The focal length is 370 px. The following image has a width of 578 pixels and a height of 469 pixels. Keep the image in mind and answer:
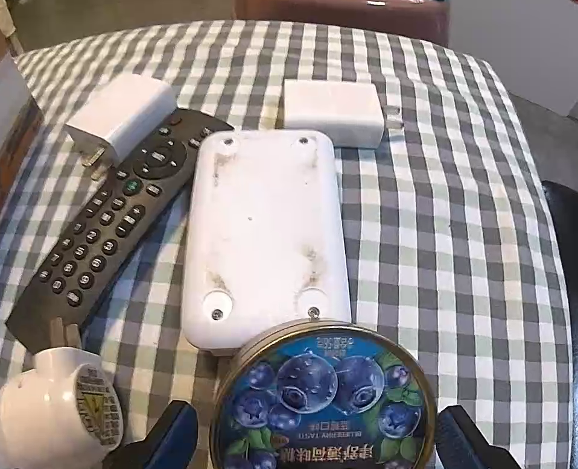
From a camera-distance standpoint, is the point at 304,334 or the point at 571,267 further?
the point at 571,267

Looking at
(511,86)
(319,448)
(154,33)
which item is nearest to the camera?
(319,448)

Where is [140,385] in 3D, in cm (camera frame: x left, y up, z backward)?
(6.6, -6.2, -14.2)

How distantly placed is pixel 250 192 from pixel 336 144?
6.7 cm

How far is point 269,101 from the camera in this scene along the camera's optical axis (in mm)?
223

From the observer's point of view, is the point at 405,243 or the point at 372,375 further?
the point at 405,243

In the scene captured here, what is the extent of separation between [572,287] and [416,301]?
0.549 feet

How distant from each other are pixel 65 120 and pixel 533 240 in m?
0.310

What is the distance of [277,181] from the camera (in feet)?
0.533

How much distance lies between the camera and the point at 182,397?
14.0 cm

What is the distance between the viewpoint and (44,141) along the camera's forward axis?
8.54 inches

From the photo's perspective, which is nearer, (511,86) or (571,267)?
(571,267)

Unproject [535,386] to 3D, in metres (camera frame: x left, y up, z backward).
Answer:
(-0.117, -0.067, -0.137)

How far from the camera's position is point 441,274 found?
167 mm

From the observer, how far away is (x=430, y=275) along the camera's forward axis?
0.546 feet

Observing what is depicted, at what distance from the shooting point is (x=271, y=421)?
0.104 metres

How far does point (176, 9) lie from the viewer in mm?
1295

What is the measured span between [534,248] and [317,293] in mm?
129

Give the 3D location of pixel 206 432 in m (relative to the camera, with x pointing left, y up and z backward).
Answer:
(0.035, -0.079, -0.133)

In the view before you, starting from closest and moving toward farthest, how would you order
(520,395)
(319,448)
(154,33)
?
(319,448), (520,395), (154,33)

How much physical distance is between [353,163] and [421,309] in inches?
3.41

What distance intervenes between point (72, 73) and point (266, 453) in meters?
0.313

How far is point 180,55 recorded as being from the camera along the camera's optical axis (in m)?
0.252
